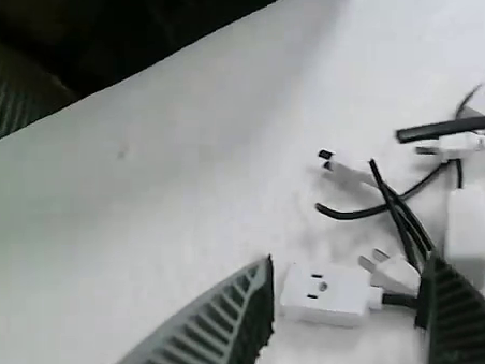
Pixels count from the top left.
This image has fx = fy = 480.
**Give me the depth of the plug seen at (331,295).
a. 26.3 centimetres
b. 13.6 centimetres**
a

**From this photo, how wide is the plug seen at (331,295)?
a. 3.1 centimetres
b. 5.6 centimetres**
a

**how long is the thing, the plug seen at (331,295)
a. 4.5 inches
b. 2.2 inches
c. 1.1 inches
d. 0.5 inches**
b

